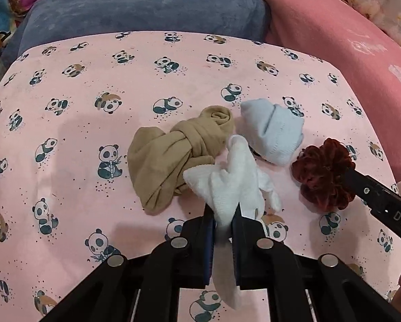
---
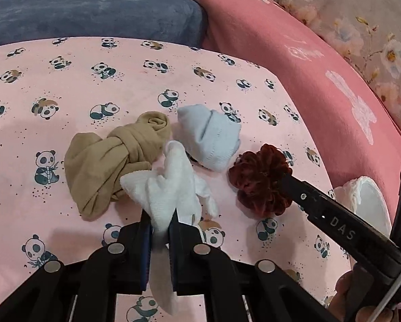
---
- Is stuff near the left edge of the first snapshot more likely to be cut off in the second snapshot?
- Yes
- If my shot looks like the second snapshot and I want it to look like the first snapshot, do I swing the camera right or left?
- Left
